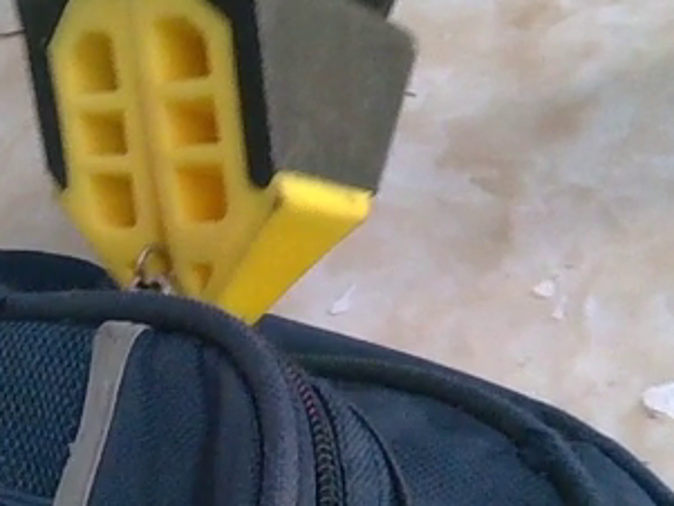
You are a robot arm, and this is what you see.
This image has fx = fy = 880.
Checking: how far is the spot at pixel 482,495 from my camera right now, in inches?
5.3 in
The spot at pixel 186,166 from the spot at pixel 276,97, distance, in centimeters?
2.2 cm
